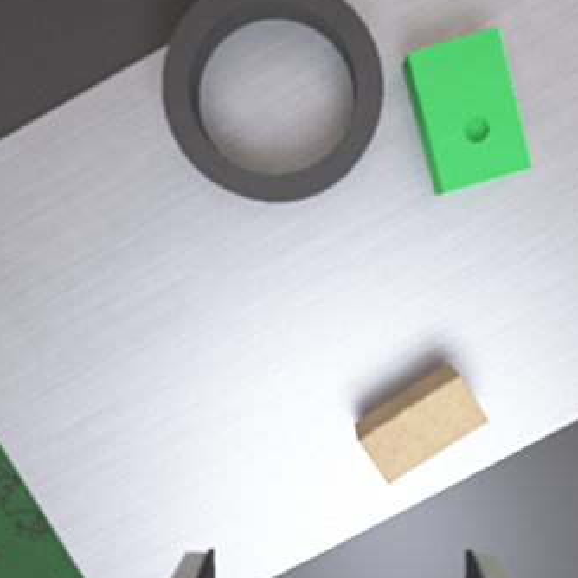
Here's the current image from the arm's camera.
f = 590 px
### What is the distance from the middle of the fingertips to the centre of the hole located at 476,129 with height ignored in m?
0.128

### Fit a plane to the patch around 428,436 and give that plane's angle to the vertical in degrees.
90

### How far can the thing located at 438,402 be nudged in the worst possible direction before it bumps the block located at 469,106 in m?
0.086

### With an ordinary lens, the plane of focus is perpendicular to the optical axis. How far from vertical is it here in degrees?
83

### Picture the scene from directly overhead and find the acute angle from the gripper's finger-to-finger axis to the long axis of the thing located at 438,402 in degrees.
33

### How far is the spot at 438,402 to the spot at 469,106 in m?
0.139

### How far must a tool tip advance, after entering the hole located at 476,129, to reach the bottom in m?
0.006

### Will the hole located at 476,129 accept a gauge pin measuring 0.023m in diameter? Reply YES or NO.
NO

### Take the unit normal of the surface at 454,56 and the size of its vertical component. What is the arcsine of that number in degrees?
90

